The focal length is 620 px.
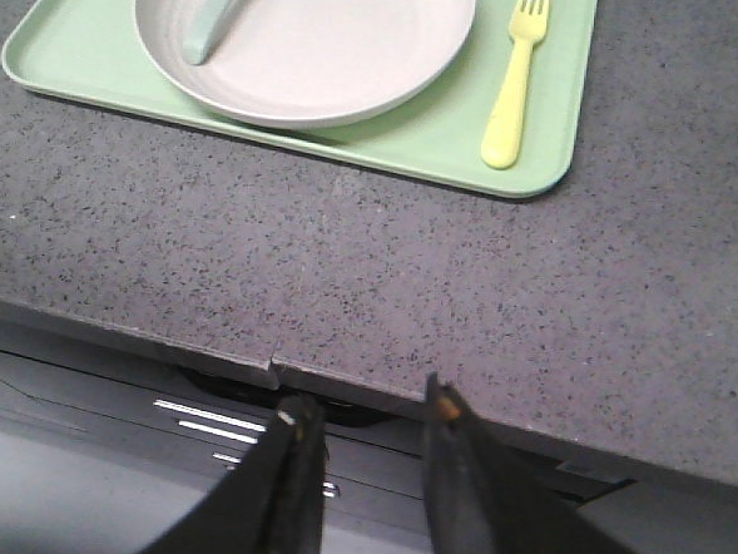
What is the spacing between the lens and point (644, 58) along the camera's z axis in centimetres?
41.9

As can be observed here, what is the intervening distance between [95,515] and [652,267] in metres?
1.056

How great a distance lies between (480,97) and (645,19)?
0.141m

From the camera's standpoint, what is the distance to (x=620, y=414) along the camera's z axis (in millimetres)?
308

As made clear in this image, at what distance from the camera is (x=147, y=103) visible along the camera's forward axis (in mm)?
397

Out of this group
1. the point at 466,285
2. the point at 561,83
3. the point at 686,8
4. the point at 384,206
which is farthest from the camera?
the point at 686,8

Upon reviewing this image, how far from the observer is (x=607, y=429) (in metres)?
0.305

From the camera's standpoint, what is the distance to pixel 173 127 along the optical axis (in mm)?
394

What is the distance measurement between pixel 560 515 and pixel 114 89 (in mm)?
410

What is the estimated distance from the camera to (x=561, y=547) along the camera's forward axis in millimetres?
67

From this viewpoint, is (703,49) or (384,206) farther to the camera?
(703,49)

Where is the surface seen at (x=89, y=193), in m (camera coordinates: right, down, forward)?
(-0.168, -0.050, 0.369)

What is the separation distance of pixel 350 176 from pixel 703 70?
0.247 meters

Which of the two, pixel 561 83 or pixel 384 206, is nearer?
pixel 384 206

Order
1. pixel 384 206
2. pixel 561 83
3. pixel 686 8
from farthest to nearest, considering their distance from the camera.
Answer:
pixel 686 8, pixel 561 83, pixel 384 206

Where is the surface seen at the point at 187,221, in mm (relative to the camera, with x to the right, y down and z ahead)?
(-107, -33, 360)

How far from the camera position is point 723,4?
443 millimetres

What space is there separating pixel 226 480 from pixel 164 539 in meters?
0.014

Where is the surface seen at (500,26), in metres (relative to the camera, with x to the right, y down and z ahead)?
(0.091, -0.173, 0.430)

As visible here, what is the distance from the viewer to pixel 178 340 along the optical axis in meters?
0.326

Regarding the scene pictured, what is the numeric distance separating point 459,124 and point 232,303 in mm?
180

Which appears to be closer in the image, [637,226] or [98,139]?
[637,226]

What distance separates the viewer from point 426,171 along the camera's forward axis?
1.185 feet
